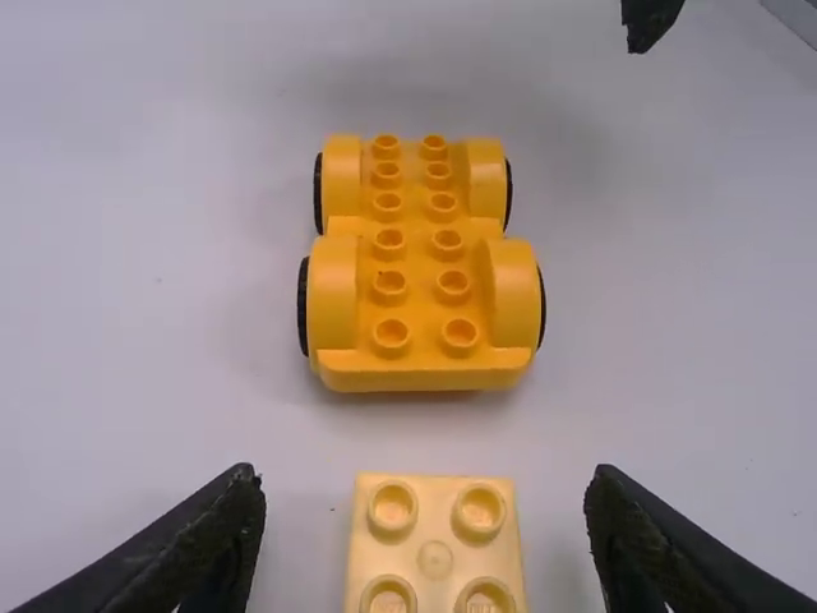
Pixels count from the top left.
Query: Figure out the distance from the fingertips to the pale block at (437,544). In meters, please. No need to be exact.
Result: 0.01 m
